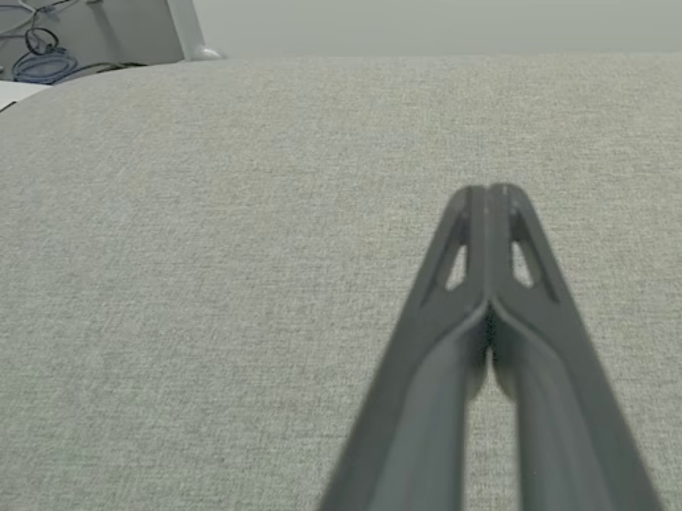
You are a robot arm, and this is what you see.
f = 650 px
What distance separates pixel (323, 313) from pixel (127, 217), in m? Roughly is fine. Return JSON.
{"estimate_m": 0.13}
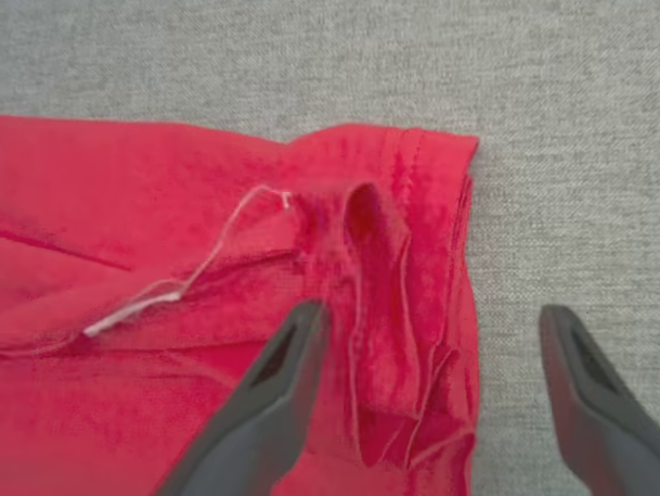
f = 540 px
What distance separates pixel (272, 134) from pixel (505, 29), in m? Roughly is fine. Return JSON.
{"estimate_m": 0.07}
